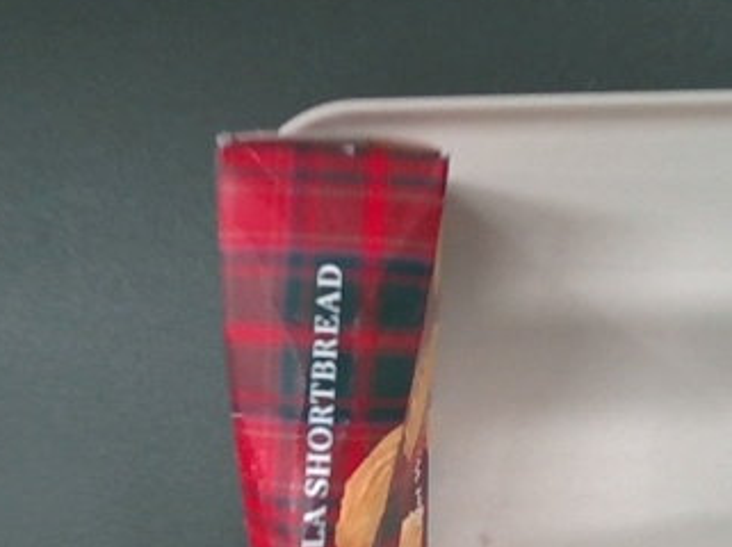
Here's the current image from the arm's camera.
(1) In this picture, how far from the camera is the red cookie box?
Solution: 15.1 cm
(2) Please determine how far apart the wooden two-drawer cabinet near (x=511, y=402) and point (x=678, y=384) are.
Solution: not visible
